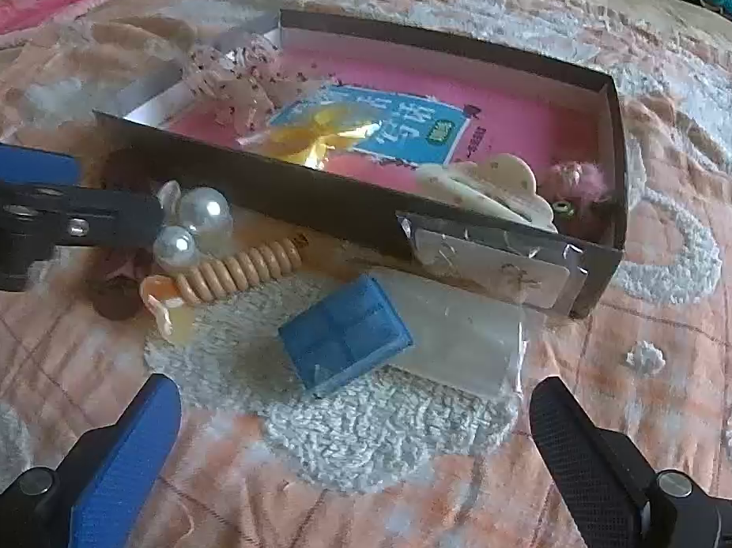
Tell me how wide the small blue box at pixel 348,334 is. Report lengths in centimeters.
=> 4.4
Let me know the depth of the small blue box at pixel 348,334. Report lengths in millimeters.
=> 174
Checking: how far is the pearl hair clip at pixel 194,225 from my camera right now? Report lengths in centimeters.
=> 21.4
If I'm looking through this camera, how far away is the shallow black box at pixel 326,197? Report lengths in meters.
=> 0.220
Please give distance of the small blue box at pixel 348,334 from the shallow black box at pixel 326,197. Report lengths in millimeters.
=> 72
